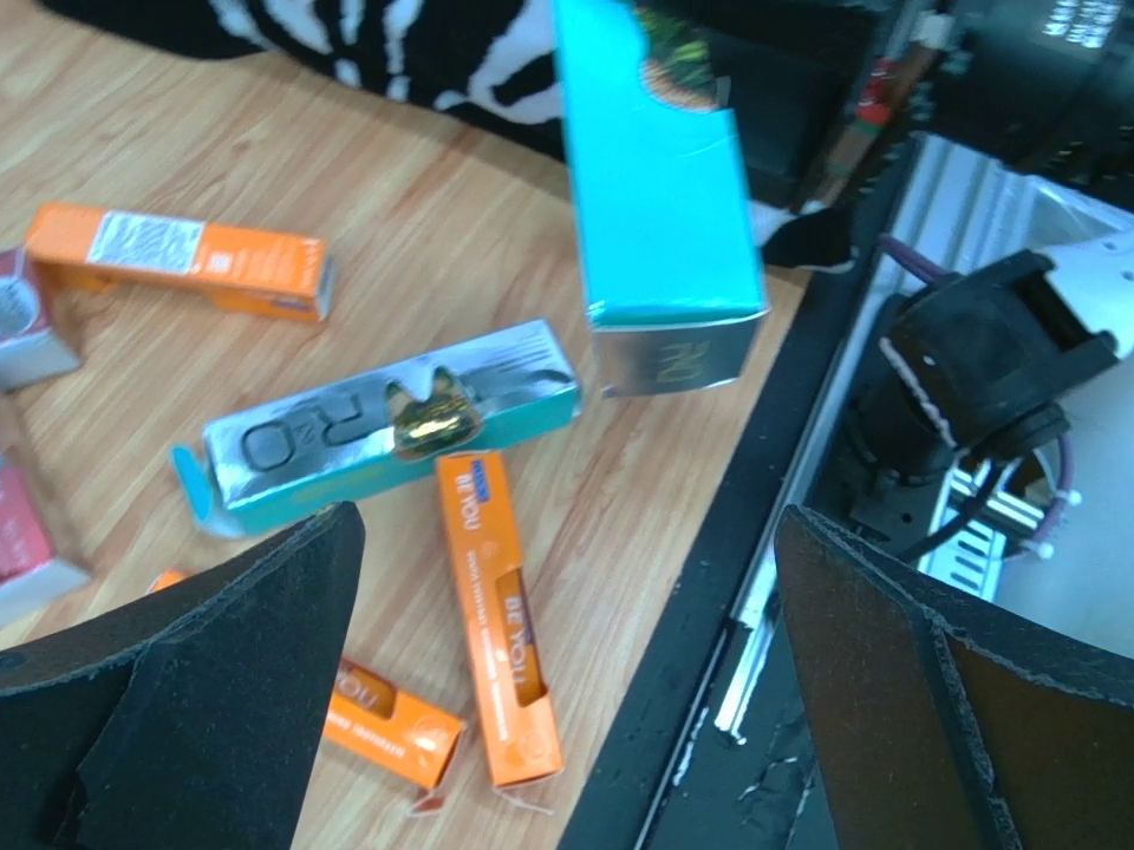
Looking at this picture, how long is the orange toothpaste near (501,621)?
16 cm.
How much distance separates the camera from the orange toothpaste near (501,621)?
36 cm.
